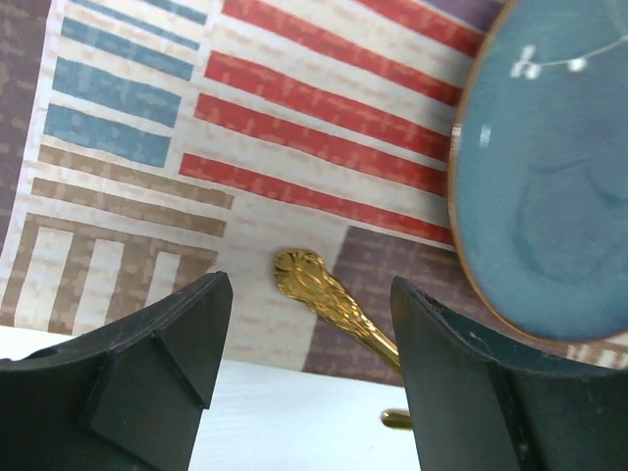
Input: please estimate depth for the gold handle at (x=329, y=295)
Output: 0.198 m
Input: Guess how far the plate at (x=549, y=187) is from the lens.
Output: 0.208 m
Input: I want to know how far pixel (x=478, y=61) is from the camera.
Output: 0.176 m
